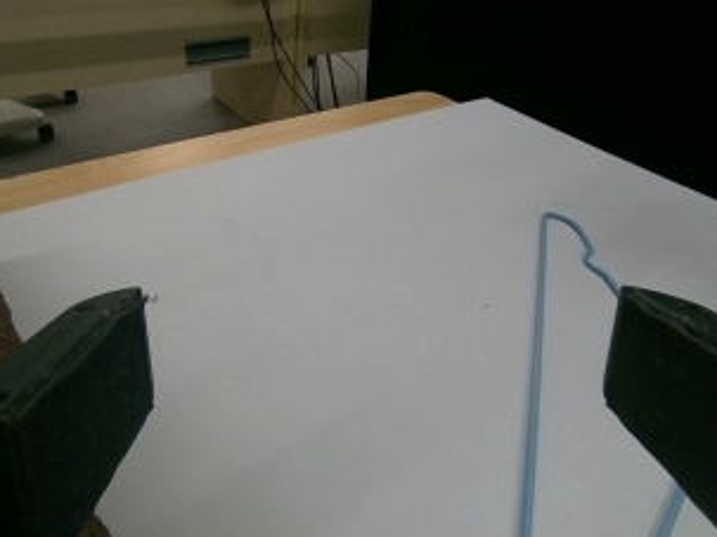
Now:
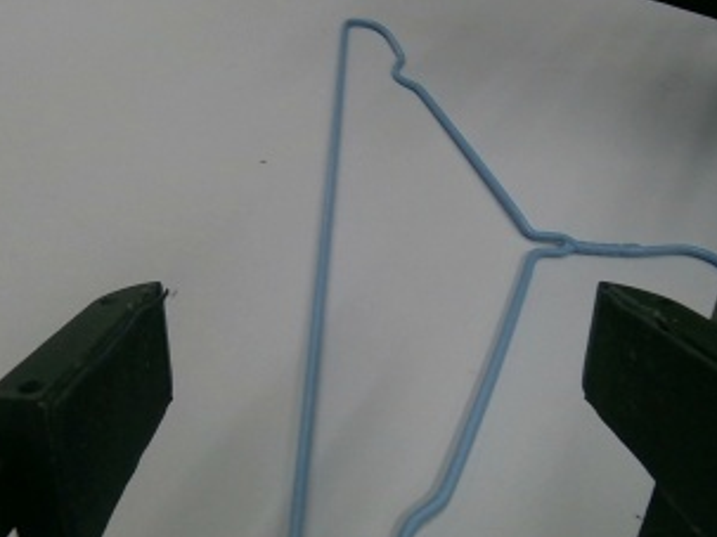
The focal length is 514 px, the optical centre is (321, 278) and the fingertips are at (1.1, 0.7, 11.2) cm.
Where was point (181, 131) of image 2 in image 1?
[421, 271]
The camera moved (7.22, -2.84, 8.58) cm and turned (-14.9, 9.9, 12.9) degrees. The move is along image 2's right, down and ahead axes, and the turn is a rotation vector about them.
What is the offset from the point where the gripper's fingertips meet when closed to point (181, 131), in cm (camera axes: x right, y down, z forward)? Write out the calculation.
Match in image 1: (421, 271)
Lens distortion: small
With the camera's turn undone = (421, 271) rotated by (14.9, -9.9, -12.9) degrees = (314, 123)
Parallax in x = 314 − 181 = 133 px
Pixels from centre = 314 − 321 = -7 px
Depth = (focal length × move right − pixels from centre × move ahead) / parallax = (514 × 7.22 − (-7) × 8.58) / 133 = (3711.08 − (-60.06)) / 133 = 3771.14 / 133 = 28.4 cm
Right of the camera = (x − centre x) × depth / focal length = (181 − 321) × 28.4 / 514 = -7.7 cm
Down from the camera = (y − centre y) × depth / focal length = (131 − 278) × 28.4 / 514 = -8.1 cm
Offset = (right, down, depth) − fingertips = (-7.7, -8.1, 28.4) − (1.1, 0.7, 11.2) = (-8.8, -8.8, 17.2) cm
If I closed now, would that point be between the fingertips? no
